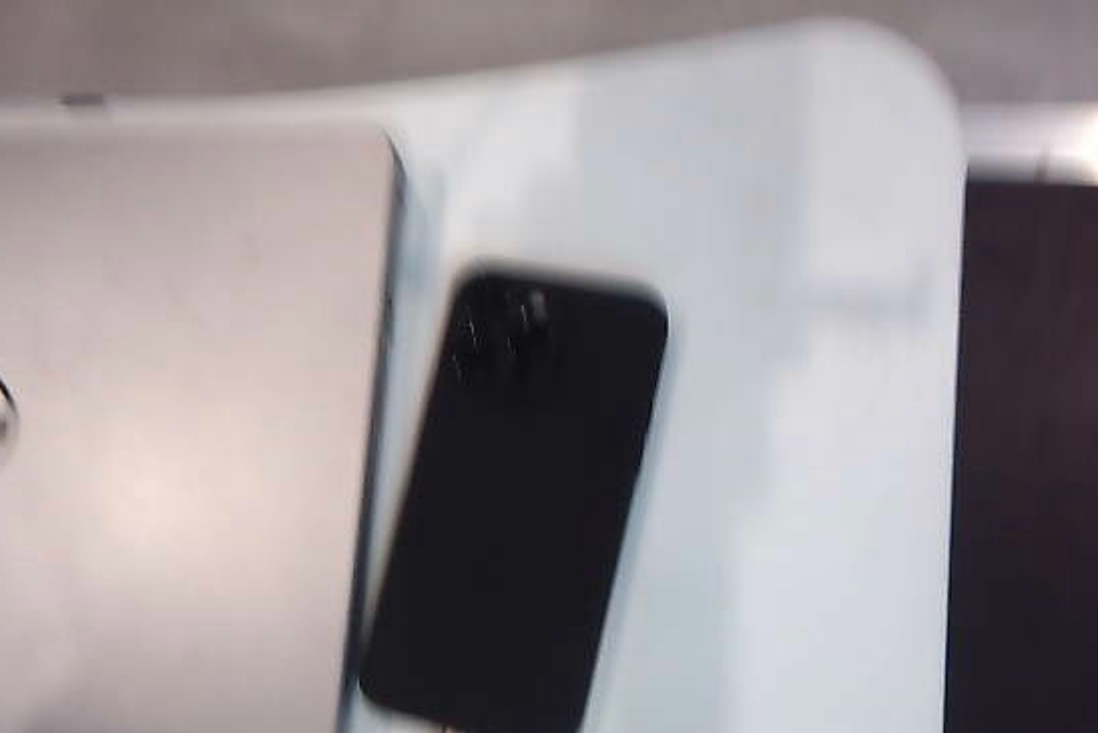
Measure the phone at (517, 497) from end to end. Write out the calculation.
True size ≈ 16.3 cm
Edge pixels: (463, 730), (569, 279)
Size in pixels = √((569 − 463)² + (730 − 279)²) = 463 px
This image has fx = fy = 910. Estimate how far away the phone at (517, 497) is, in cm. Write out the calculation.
Depth = focal length × true size ÷ size in pixels = 910 × 16.3 ÷ 463 = 32.0 cm
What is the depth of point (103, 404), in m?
0.346
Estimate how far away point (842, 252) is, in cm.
31.9
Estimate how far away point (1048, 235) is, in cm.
47.4
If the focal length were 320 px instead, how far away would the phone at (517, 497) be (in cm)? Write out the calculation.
Depth = focal length × true size ÷ size in pixels = 320 × 16.3 ÷ 463 = 11.3 cm
